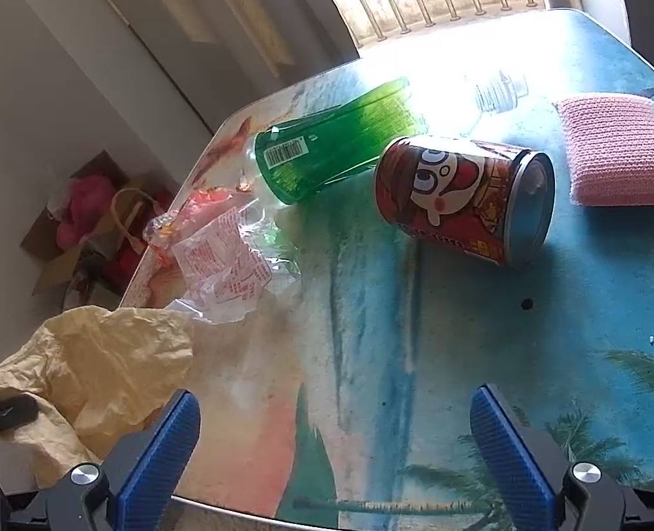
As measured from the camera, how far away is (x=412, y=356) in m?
0.207

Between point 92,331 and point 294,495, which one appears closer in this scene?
point 294,495

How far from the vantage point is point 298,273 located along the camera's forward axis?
0.289 meters

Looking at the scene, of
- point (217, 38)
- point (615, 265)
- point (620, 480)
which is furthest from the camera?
point (217, 38)

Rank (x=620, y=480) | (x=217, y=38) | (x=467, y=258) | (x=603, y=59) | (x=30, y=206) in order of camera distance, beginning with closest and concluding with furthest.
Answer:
(x=620, y=480) < (x=467, y=258) < (x=603, y=59) < (x=217, y=38) < (x=30, y=206)

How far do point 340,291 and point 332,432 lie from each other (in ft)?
0.314

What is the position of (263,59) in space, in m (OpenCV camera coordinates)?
(-0.199, -0.652, 1.130)

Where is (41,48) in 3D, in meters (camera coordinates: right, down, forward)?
(-0.871, -0.682, 0.854)

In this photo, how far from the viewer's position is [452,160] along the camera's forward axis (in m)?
0.191

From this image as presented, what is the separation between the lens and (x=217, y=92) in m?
1.274

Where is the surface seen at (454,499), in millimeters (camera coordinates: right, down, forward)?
(57, 103, 149)

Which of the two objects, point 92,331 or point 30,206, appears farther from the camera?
point 30,206

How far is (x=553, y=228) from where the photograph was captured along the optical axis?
21.1cm

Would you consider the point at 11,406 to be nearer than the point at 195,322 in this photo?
Yes

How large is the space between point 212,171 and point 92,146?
0.957 metres

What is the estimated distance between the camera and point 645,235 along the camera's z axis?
6.92 inches

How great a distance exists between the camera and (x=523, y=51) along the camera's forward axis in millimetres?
361

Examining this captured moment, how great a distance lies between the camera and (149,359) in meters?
0.242

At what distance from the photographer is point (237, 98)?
50.43 inches

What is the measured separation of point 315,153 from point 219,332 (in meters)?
0.155

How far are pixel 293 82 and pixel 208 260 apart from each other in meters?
1.057

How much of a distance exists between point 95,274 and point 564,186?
1.322 metres

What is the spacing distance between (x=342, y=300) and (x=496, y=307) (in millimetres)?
99
